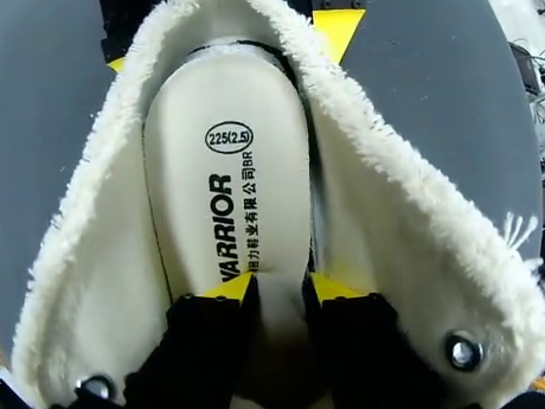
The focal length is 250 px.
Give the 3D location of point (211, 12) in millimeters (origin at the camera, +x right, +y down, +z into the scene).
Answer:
(-23, -68, 69)

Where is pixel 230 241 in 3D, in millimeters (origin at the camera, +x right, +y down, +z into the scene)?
(-16, 14, 92)

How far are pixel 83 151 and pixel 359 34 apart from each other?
0.543 feet

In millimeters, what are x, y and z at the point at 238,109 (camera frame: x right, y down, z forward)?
(-12, -32, 80)

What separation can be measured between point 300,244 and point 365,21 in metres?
0.119

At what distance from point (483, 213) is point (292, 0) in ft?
0.552

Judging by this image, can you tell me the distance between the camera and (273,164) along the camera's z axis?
0.085m

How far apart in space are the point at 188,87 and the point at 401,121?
9.9 centimetres

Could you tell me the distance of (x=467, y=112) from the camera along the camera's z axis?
10.7cm

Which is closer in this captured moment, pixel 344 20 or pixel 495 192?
pixel 344 20

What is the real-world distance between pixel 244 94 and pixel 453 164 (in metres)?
0.115

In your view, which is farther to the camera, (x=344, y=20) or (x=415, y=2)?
(x=415, y=2)

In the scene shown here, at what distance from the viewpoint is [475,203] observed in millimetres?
113

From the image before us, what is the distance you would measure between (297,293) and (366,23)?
13.8cm

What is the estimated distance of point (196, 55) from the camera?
0.076 meters

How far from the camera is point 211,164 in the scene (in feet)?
0.277

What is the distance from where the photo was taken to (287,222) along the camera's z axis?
90 millimetres

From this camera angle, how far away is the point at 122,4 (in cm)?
7.1

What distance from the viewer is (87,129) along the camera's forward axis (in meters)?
0.110

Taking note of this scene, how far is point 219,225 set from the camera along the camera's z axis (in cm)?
9.0
